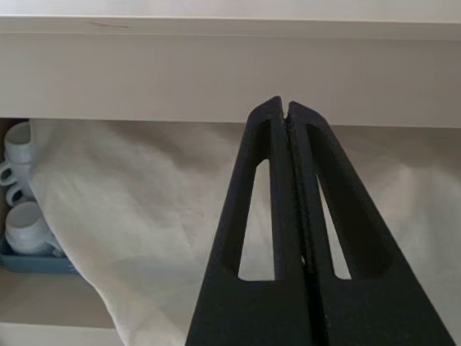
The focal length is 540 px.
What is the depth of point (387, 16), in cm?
37.4
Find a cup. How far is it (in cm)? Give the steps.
Location: (28, 234)
Opposite edges: (14, 207), (39, 255)
Apparent size = √((39 - 14)² + (255 - 207)²) = 54 px
True size ≈ 7.9 cm
Depth = focal length · true size / apparent size = 540 · 7.9 / 54 = 79.0 cm
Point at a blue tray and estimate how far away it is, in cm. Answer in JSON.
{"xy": [50, 265], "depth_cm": 78.1}
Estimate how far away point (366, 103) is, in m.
0.424
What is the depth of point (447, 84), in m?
0.404
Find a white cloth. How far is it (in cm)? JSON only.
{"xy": [130, 178], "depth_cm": 70.7}
